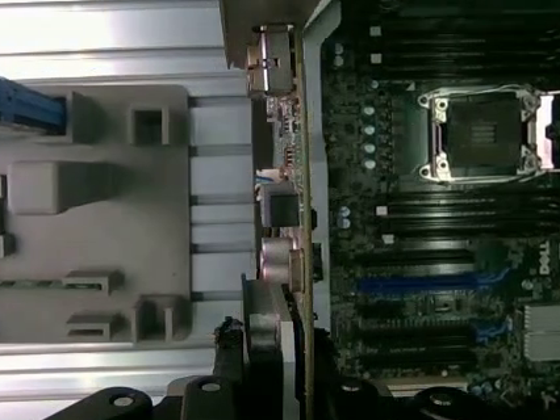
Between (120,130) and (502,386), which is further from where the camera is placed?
(502,386)

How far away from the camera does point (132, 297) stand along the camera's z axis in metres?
0.42

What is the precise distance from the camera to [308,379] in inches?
4.71

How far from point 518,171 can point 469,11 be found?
129 millimetres

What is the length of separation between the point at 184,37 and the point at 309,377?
1.137 ft

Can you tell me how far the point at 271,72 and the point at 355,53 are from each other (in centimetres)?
29.0

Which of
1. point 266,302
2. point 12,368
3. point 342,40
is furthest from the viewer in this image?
point 12,368

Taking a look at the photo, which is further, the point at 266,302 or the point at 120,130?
the point at 120,130

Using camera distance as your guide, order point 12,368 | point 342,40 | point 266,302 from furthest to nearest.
point 12,368 → point 342,40 → point 266,302

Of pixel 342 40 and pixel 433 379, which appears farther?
pixel 433 379

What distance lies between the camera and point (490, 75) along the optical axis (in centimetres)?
40.5

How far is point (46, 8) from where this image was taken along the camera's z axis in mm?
397

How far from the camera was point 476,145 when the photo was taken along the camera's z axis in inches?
16.12

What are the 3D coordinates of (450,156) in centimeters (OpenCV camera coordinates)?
(13.2, -4.2, 40.9)

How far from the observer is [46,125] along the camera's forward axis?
342 millimetres

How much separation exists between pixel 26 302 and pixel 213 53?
25.2cm

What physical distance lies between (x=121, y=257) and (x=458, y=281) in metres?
0.27

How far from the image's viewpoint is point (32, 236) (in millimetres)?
406

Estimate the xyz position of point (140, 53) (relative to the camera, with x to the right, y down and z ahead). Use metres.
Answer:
(-0.112, -0.126, 0.405)

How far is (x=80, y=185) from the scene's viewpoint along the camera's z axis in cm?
32.0

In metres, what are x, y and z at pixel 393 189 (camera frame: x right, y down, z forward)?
(0.088, -0.016, 0.409)

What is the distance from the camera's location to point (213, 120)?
1.358 feet

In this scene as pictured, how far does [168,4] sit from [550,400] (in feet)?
1.45
